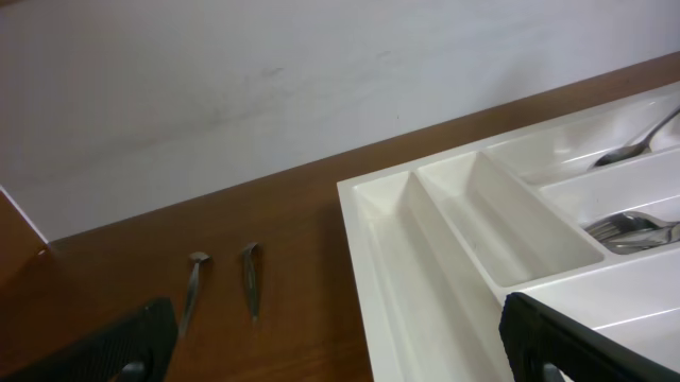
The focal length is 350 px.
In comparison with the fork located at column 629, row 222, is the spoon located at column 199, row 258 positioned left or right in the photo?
left

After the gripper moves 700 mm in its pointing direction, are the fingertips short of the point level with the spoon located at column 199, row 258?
nope

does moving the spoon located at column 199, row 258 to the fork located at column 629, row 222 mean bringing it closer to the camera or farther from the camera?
closer

